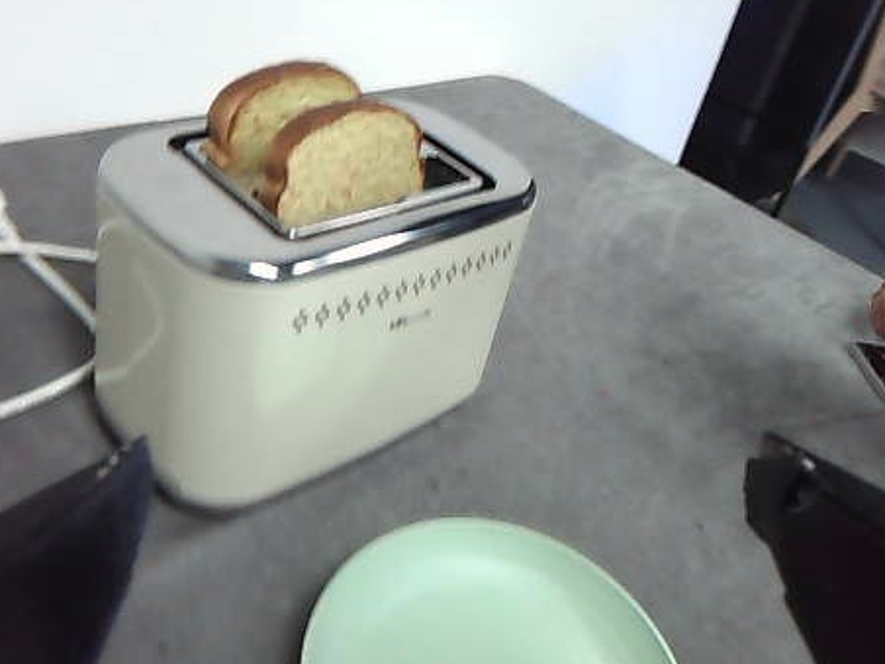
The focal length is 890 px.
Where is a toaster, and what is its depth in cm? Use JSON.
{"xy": [269, 353], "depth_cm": 45.0}
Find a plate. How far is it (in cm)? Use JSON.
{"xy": [468, 637], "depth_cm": 48.1}
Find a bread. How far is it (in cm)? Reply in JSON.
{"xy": [343, 157], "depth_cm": 47.5}
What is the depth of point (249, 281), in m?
0.422
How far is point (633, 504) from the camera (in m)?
0.603
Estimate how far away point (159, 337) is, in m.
0.462
